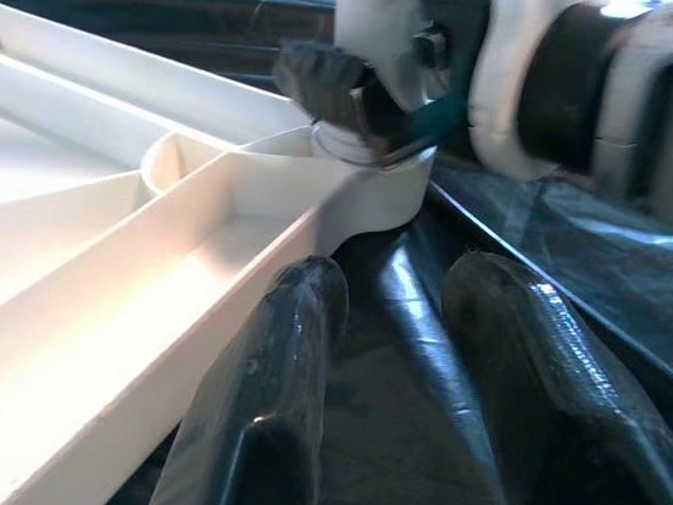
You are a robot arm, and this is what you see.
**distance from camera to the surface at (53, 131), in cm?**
Maybe 26.0 centimeters.

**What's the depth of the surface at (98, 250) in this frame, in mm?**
159 millimeters from the camera.

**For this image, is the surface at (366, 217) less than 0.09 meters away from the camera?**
no

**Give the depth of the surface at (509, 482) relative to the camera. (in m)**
0.070 meters from the camera.

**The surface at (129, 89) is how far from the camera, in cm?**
The camera is 26.3 centimeters from the surface at (129, 89).

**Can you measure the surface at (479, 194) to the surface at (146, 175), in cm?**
Around 16.4 centimeters.

